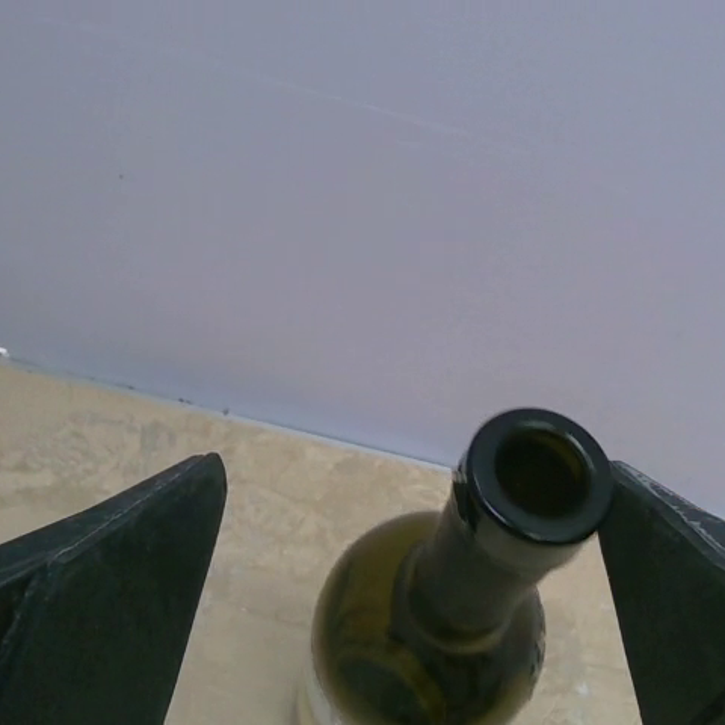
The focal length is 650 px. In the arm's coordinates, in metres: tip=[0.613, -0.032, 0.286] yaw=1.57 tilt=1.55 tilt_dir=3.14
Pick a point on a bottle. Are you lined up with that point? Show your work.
Bottle: at (429, 610)
Where the gripper would land, going straight down: (374, 571)
Offset right in the image ≈ 0.013 m
Offset up in the image ≈ -0.017 m
Image right, in the arm's axes = (cos(yaw), sin(yaw)) = (cos(1.57), sin(1.57)) = (0.001, 1.000)
Image up, in the arm's axes = (-sin(yaw), cos(yaw)) = (-1.000, 0.001)
Move = offset right × image right + offset up × image up = 0.013 × (0.001, 1.000) + (-0.017) × (-1.000, 0.001) = (0.017, 0.013) m
Target = tip + move = (0.613, -0.032) + (0.017, 0.013) = (0.630, -0.019) m
Distance to move = √(0.017² + 0.013²) = 0.021 m
Lined up (within 0.02 m)? 0.021 ≥ 0.02, so no
